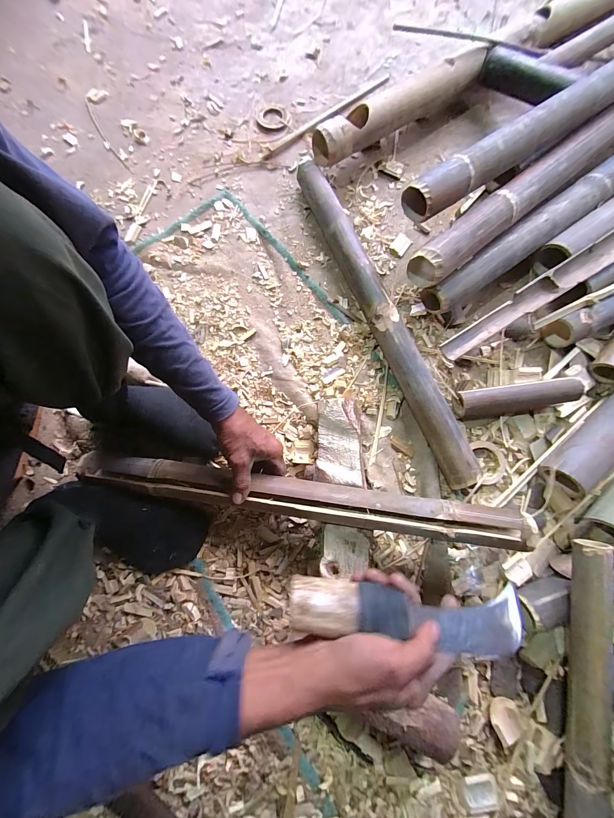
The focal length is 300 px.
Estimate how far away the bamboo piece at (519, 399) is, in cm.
51.8
